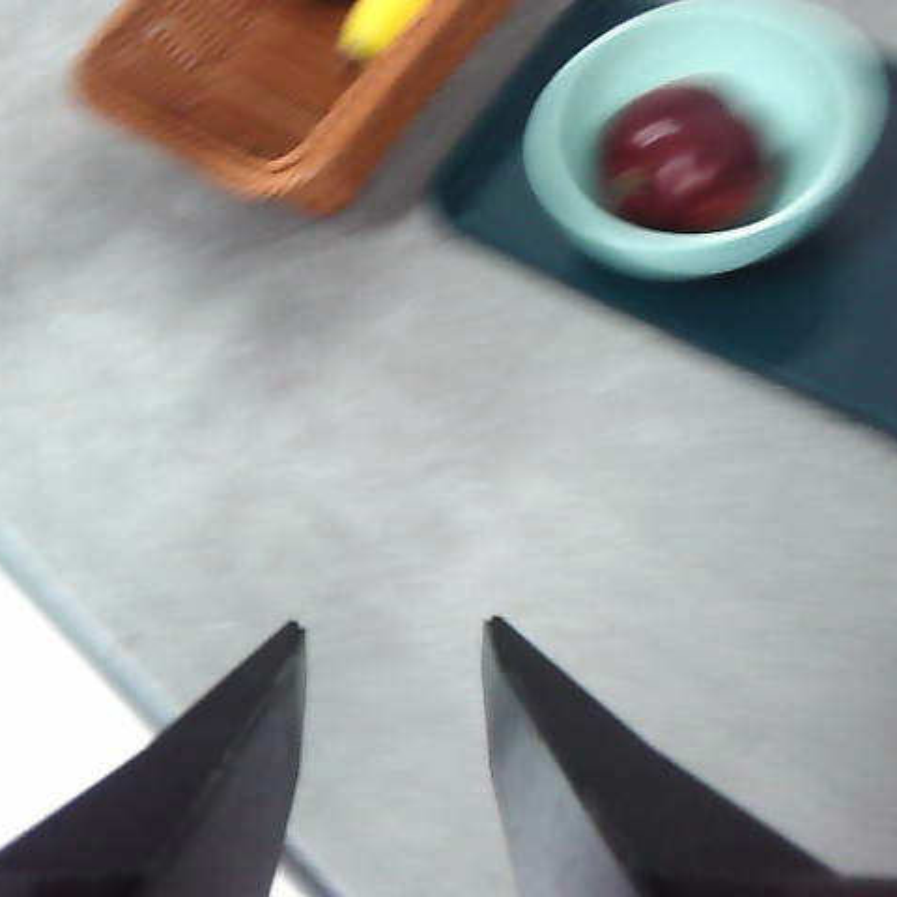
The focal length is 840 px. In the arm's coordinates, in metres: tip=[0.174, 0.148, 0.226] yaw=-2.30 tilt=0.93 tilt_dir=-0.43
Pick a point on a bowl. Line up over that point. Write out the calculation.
Bowl: at (783, 60)
Where the gripper would land: (606, 802)
Gap right in the picture ≈ 0.108 m
Gap up in the picture ≈ 0.264 m
Picture right, in the arm's axes = (cos(yaw), sin(yaw)) = (cos(-2.30), sin(-2.30)) = (-0.666, -0.746)
Picture up, in the arm's axes = (-sin(yaw), cos(yaw)) = (0.746, -0.666)
Move = gap right × picture right + gap up × picture up = 0.108 × (-0.666, -0.746) + 0.264 × (0.746, -0.666) = (0.125, -0.256) m
Goal = tip + move = (0.174, 0.148) + (0.125, -0.256) = (0.299, -0.108) m
Length of the move = √(0.125² + (-0.256)²) = 0.285 m
Lined up before moving (within 0.02 m)? 0.285 ≥ 0.02, so no
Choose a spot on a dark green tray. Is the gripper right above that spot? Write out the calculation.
Dark green tray: at (854, 318)
Where the gripper would land: (606, 802)
Gap right in the picture ≈ 0.116 m
Gap up in the picture ≈ 0.169 m
Picture right, in the arm's axes = (cos(yaw), sin(yaw)) = (cos(-2.30), sin(-2.30)) = (-0.666, -0.746)
Picture up, in the arm's axes = (-sin(yaw), cos(yaw)) = (0.746, -0.666)
Move = gap right × picture right + gap up × picture up = 0.116 × (-0.666, -0.746) + 0.169 × (0.746, -0.666) = (0.049, -0.199) m
Goal = tip + move = (0.174, 0.148) + (0.049, -0.199) = (0.223, -0.051) m
Length of the move = √(0.049² + (-0.199)²) = 0.205 m
Lined up (within 0.02 m)? 0.205 ≥ 0.02, so no
